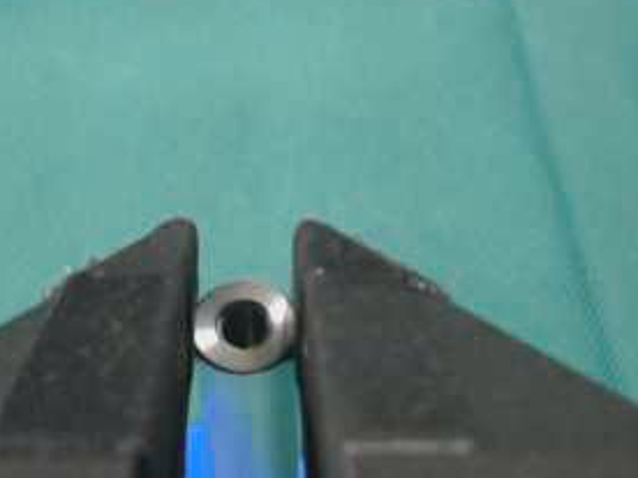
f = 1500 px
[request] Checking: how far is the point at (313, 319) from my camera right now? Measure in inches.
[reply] 5.1 in
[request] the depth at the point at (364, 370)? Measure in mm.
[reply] 113 mm
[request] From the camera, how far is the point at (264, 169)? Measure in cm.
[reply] 30.4 cm
